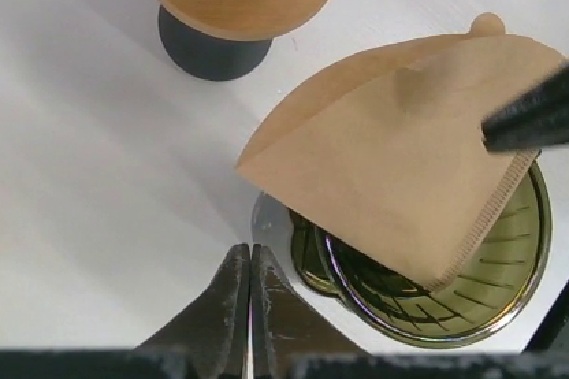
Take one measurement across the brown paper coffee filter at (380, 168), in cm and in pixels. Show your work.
Real size: about 8.7 cm
Endpoints: (338, 237), (458, 41)
Size in the image = sqrt((458 - 338)^2 + (237 - 41)^2) = 230 px
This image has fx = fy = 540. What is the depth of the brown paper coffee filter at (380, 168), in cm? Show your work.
Depth = focal length * real size / size in the image = 540 * 8.7 / 230 = 20.4 cm
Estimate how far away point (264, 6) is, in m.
0.286
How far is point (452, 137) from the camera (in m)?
0.206
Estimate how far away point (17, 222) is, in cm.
38.5
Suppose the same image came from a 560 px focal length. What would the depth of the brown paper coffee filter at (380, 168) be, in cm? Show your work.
Depth = focal length * real size / size in the image = 560 * 8.7 / 230 = 21.2 cm
